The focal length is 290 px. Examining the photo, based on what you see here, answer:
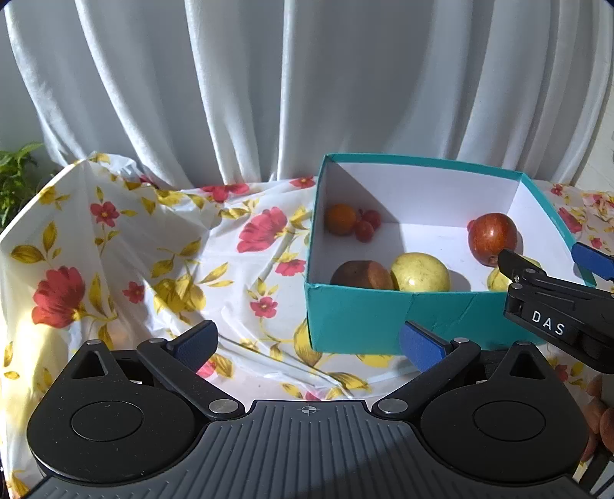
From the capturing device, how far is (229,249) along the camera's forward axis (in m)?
0.39

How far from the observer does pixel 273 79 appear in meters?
0.37

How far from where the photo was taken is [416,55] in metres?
0.35

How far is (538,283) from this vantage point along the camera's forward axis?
0.13 m

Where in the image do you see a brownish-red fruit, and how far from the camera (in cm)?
(360, 275), 26.9 cm

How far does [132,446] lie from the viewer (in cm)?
4.1

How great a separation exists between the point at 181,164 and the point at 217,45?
0.24m

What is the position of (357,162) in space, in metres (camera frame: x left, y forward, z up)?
(-0.063, 0.344, 0.113)

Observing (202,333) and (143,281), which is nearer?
(202,333)

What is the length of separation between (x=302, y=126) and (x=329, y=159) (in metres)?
0.11

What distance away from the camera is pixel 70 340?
9.07 inches

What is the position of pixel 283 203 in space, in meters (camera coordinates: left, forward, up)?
(0.036, 0.427, 0.075)

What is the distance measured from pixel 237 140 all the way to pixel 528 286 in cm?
41.8

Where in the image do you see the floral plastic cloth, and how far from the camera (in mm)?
[161,245], 361 mm

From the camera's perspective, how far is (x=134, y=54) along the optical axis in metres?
0.29

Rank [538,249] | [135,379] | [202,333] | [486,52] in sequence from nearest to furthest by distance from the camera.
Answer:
[135,379]
[202,333]
[538,249]
[486,52]

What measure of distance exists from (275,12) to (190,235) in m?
0.34

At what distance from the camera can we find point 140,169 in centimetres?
44.4

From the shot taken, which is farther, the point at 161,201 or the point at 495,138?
the point at 495,138
